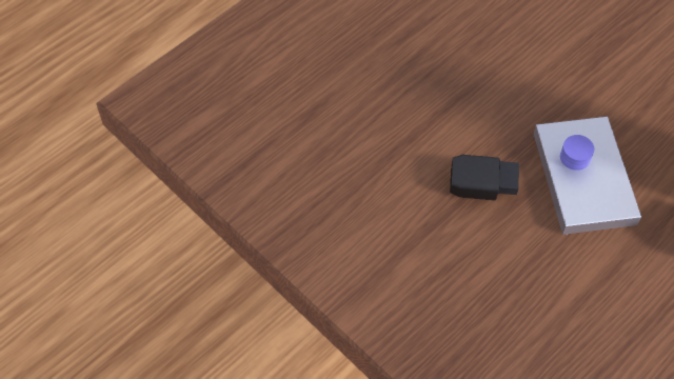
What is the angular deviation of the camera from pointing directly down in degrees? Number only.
31
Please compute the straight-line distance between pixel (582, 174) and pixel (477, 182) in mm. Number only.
70
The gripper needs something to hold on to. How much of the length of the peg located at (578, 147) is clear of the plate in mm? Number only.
12
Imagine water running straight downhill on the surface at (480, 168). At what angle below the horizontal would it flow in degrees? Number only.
0
